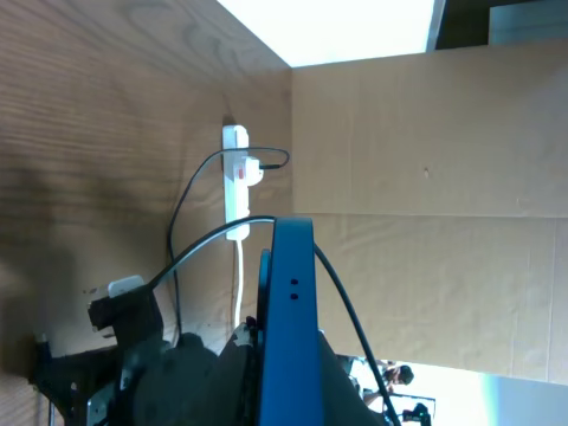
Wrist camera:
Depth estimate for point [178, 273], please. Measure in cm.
55.3 centimetres
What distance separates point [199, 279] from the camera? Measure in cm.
61.3 centimetres
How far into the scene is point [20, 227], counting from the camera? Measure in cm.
32.2 centimetres
